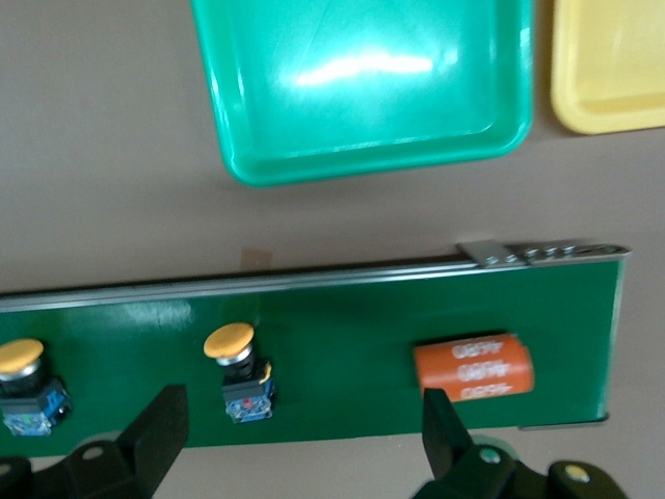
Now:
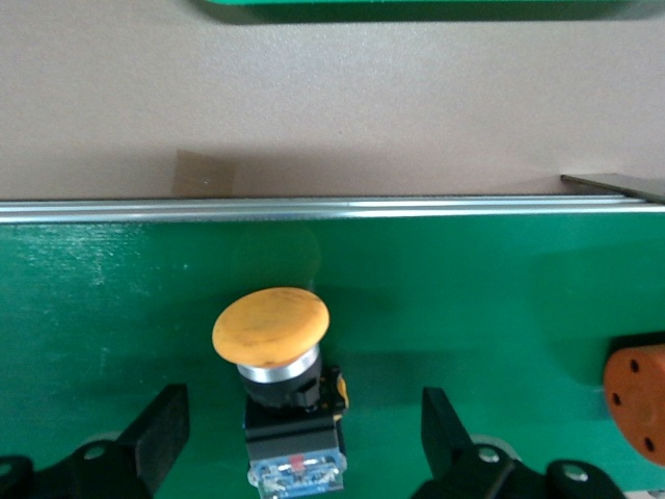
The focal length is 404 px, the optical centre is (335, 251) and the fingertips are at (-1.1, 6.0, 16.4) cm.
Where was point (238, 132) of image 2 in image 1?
[275, 235]
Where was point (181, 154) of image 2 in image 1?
[243, 249]
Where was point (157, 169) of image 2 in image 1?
[231, 257]
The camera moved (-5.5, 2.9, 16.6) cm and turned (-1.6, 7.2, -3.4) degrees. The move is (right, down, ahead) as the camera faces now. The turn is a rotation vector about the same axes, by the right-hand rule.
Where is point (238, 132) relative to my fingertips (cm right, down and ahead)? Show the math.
Same point in image 1: (275, 235)
Lens distortion: small
Corrected for the turn = (275, 235) rotated by (1.6, -7.2, 3.4) degrees = (223, 218)
Parallax in y = 218 - 132 = 86 px
Pixels from centre = 218 - 251 = -33 px
Depth = (focal length × move down - pixels from centre × move ahead) / parallax = (404 × 2.9 - (-33) × 16.6) / 86 = (1171.6 - (-547.8)) / 86 = 1719.4 / 86 = 20.0 cm
Right of the camera = (x - centre x) × depth / focal length = (238 - 335) × 20.0 / 404 = -4.8 cm
Down from the camera = (y - centre y) × depth / focal length = (132 - 251) × 20.0 / 404 = -5.9 cm
Offset = (right, down, depth) - fingertips = (-4.8, -5.9, 20.0) - (-1.1, 6.0, 16.4) = (-3.7, -11.9, 3.6) cm
Between the fingers? no
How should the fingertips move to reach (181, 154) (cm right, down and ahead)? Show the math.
Same point in image 1: (243, 249)
Lens distortion: small
Corrected for the turn = (243, 249) rotated by (1.6, -7.2, 3.4) degrees = (188, 230)
Parallax in y = 230 - 154 = 76 px
Pixels from centre = 230 - 251 = -21 px
Depth = (focal length × move down - pixels from centre × move ahead) / parallax = (404 × 2.9 - (-21) × 16.6) / 76 = (1171.6 - (-348.6)) / 76 = 1520.2 / 76 = 20.0 cm
Right of the camera = (x - centre x) × depth / focal length = (181 - 335) × 20.0 / 404 = -7.6 cm
Down from the camera = (y - centre y) × depth / focal length = (154 - 251) × 20.0 / 404 = -4.8 cm
Offset = (right, down, depth) - fingertips = (-7.6, -4.8, 20.0) - (-1.1, 6.0, 16.4) = (-6.5, -10.8, 3.6) cm
Between the fingers? no
